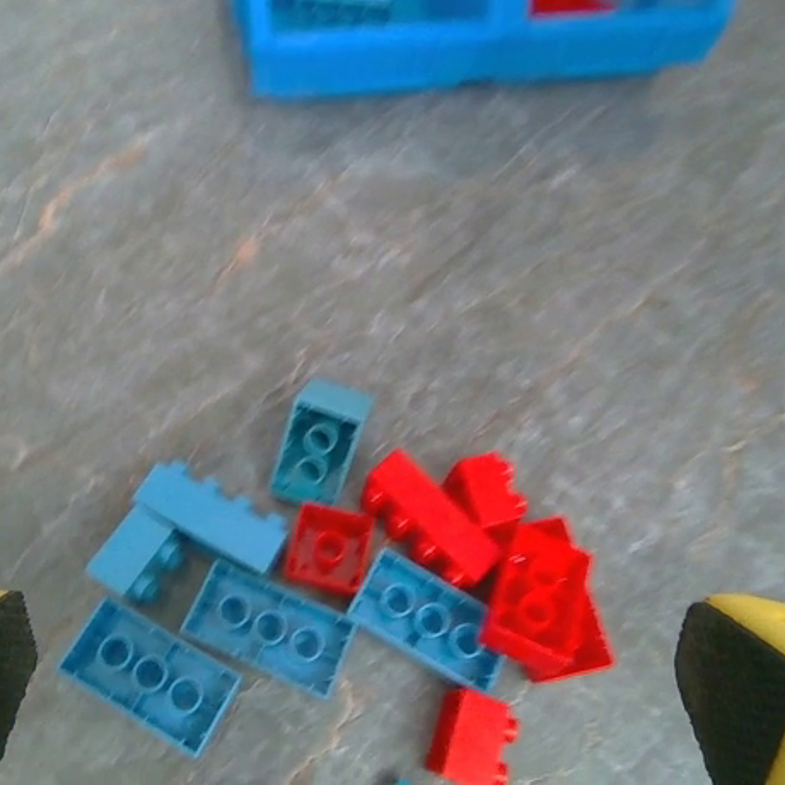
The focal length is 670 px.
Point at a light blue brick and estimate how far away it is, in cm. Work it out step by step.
Pixel: (226, 524)
Edges: (145, 478), (278, 552)
Apparent size = √((278 − 145)² + (552 − 478)²) = 152 px
Actual size ≈ 6.4 cm
Distance from the camera = focal length × actual size / apparent size = 670 × 6.4 / 152 = 28.2 cm
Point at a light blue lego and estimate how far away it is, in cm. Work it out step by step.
Pixel: (123, 657)
Edges: (83, 631), (221, 719)
Apparent size = √((221 − 83)² + (719 − 631)²) = 164 px
Actual size ≈ 6.4 cm
Distance from the camera = focal length × actual size / apparent size = 670 × 6.4 / 164 = 26.1 cm
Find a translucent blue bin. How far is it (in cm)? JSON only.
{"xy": [434, 24], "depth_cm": 39.3}
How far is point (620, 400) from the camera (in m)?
0.35
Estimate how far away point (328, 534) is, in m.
0.28
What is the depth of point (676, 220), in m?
0.41
